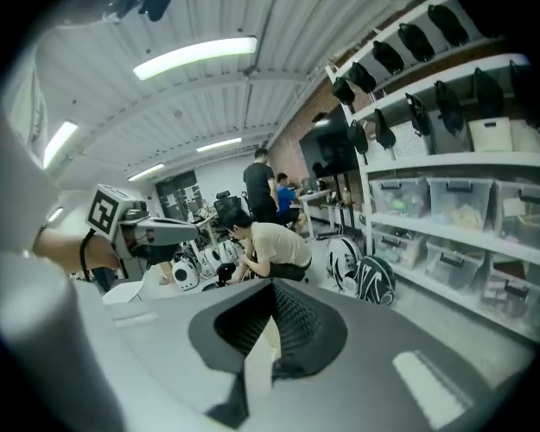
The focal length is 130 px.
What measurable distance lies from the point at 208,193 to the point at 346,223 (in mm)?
4852

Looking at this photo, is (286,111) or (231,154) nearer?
(286,111)

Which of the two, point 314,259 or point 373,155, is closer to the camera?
point 373,155

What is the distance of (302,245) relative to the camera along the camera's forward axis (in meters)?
1.098

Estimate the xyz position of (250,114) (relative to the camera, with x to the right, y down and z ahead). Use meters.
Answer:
(-0.481, -2.519, 2.756)

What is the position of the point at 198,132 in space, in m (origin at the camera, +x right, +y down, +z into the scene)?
(-1.862, -2.156, 2.814)

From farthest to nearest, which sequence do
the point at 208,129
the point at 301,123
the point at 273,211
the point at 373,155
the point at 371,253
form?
the point at 208,129, the point at 301,123, the point at 273,211, the point at 371,253, the point at 373,155

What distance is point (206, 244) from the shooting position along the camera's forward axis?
12.414 ft

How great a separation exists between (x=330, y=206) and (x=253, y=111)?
2.841m

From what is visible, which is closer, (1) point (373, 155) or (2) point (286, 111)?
(1) point (373, 155)

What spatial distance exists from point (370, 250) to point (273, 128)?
4.012m

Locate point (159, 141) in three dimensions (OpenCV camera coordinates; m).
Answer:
(-2.706, -1.822, 2.382)

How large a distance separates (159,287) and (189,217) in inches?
67.76

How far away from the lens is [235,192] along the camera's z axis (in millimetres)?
5094

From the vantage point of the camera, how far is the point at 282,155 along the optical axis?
3.885m

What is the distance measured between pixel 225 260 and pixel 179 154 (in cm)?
338.0

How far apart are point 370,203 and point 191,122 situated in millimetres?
3489

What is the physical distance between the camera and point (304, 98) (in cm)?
187.3

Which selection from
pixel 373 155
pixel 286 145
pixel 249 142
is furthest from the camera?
pixel 249 142

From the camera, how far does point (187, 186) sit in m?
4.829

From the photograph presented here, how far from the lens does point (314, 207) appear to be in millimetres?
3050

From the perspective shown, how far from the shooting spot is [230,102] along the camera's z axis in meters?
2.062

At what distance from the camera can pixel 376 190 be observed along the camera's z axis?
0.898m
